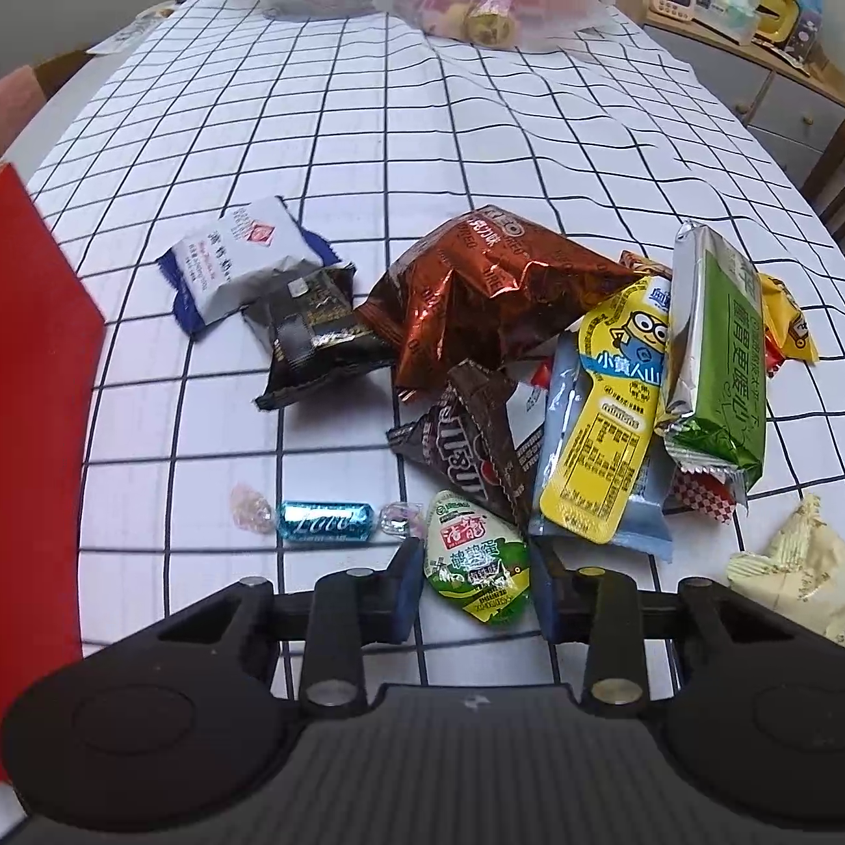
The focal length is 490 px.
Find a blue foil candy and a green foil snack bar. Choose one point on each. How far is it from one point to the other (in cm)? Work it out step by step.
Blue foil candy: pixel (301, 520), depth ≈ 15.8 cm
Green foil snack bar: pixel (713, 403), depth ≈ 14.2 cm
Difference across the image ≈ 14.1 cm
Depth difference = 15.8 - 14.2 = 1.6 cm
Straight-line distance = √(difference across the image² + depth difference²) = √(14.1² + 1.6²) = 14.2 cm
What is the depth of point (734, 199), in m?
0.30
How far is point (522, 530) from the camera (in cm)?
15.1
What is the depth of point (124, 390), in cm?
17.7
